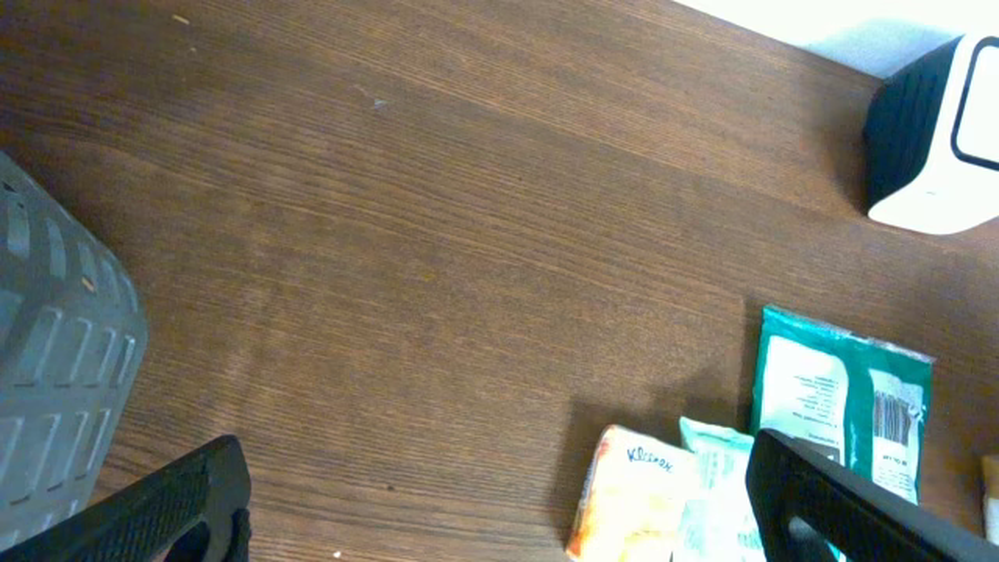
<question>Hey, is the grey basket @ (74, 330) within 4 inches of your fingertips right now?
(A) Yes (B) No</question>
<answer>B</answer>
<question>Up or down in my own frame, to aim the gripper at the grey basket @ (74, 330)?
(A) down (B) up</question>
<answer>A</answer>
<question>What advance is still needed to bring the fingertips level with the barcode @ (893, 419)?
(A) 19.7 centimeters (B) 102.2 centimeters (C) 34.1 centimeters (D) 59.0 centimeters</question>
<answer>A</answer>
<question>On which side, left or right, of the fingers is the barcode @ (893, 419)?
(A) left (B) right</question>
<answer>B</answer>
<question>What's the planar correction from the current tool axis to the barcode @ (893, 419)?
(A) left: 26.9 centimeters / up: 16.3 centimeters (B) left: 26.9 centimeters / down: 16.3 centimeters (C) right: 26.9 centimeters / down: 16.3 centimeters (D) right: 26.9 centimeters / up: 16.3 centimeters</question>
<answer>C</answer>
